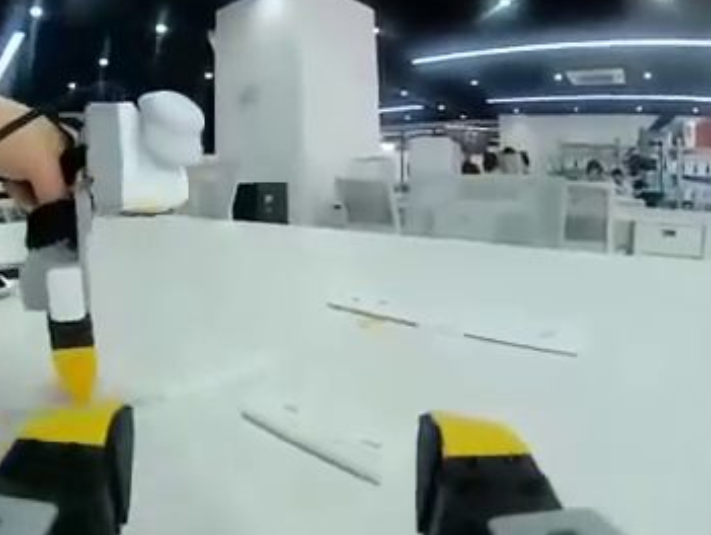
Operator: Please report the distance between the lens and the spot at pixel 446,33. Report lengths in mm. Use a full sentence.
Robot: Looking through the camera, the spot at pixel 446,33 is about 3965 millimetres away.
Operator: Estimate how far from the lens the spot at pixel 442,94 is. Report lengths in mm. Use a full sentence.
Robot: The distance between the lens and the spot at pixel 442,94 is 4811 millimetres.
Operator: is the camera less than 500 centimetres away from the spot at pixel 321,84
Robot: Yes.
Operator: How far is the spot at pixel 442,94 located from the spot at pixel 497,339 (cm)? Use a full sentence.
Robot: Taking depth into account, the spot at pixel 442,94 and the spot at pixel 497,339 are 502.1 centimetres apart.
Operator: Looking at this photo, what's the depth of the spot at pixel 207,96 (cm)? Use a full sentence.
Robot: The spot at pixel 207,96 appears at a camera distance of 397.6 centimetres.
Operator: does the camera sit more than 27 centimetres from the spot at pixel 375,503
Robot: No.
